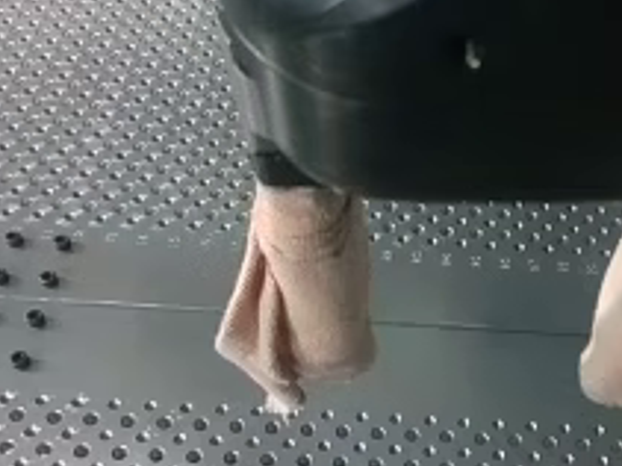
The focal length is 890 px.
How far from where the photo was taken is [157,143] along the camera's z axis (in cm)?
67.7

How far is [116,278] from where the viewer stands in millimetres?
588

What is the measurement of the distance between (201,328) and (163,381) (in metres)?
0.042

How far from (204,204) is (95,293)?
3.79 inches

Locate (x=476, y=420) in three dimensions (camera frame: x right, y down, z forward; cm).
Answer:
(9.5, 10.9, 51.0)

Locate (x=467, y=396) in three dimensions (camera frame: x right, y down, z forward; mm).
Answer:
(92, 97, 521)

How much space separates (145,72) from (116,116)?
5.4 centimetres

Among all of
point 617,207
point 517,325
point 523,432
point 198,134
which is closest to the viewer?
point 523,432

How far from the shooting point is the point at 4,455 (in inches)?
20.04

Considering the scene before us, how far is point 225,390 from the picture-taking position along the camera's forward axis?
20.90 inches

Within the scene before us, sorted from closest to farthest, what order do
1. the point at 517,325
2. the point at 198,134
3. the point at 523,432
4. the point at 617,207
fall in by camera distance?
1. the point at 523,432
2. the point at 517,325
3. the point at 617,207
4. the point at 198,134

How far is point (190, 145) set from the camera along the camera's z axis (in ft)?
2.214

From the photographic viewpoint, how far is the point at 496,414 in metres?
0.513

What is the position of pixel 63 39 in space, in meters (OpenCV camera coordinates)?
(-0.190, -0.149, 0.746)

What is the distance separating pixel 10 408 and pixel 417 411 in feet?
0.750

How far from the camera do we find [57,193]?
2.080 feet

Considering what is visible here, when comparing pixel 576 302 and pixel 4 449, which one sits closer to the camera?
pixel 4 449

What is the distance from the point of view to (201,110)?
2.292 feet

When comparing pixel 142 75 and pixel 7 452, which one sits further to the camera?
pixel 142 75

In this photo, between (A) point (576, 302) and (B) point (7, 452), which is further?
(A) point (576, 302)

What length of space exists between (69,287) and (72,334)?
0.037m

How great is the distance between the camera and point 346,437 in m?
0.508

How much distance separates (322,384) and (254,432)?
4.9 centimetres
